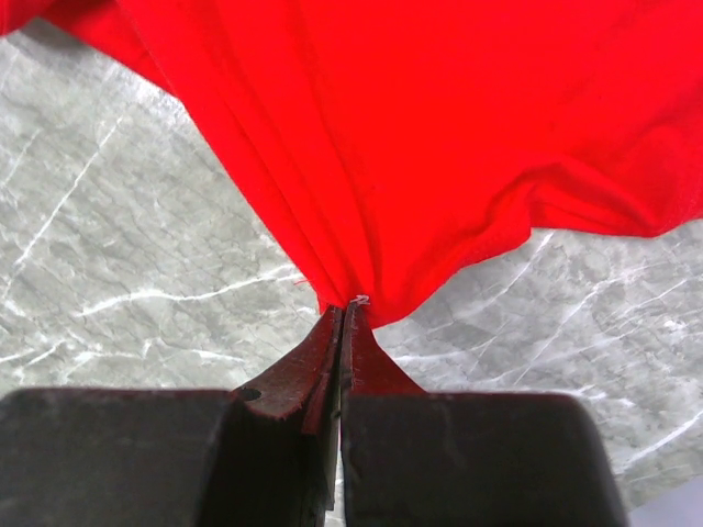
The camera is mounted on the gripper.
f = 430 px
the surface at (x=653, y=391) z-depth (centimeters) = 21
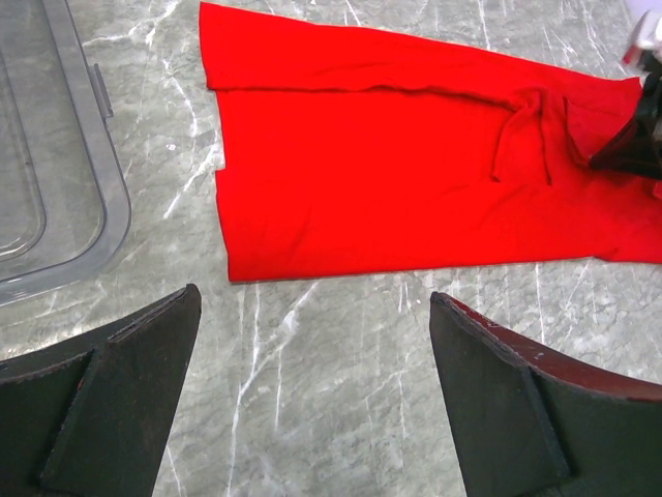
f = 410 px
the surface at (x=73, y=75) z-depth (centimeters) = 34
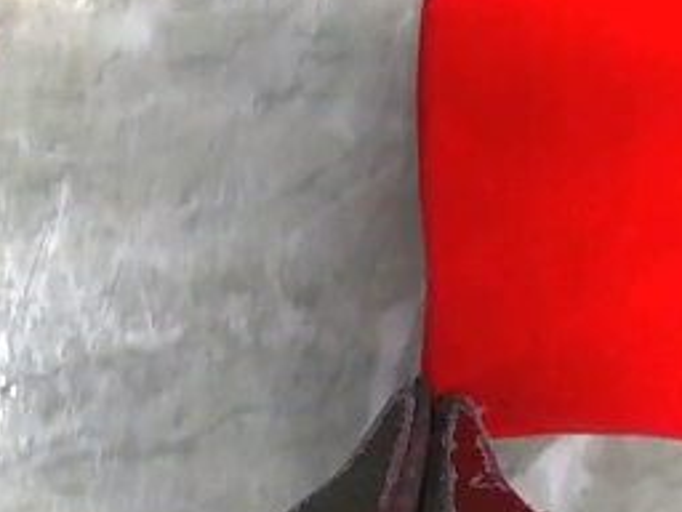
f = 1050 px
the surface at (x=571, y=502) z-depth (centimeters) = 20
